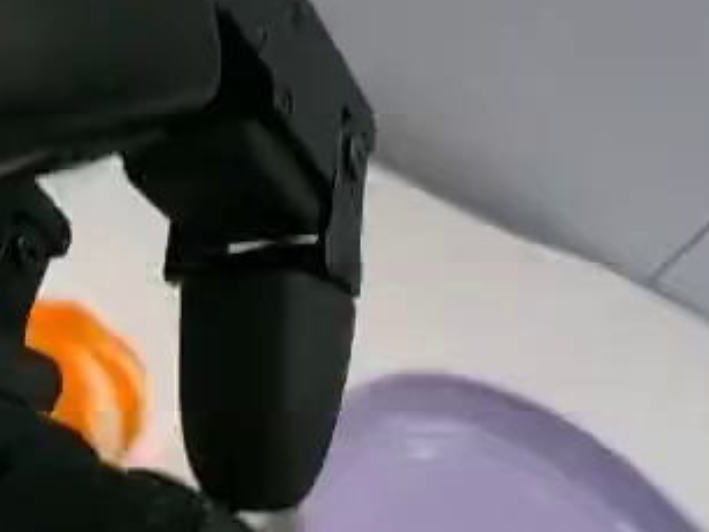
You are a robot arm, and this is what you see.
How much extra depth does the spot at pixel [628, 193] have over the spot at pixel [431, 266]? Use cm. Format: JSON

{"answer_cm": 11.2}

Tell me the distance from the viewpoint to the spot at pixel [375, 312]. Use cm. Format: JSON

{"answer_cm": 40.7}

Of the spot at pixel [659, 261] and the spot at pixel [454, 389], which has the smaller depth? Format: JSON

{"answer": "spot at pixel [454, 389]"}

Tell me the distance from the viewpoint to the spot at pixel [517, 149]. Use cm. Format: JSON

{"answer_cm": 57.2}

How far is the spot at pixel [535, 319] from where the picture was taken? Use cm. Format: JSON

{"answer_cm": 48.8}

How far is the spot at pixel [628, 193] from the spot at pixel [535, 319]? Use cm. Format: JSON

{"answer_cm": 14.0}

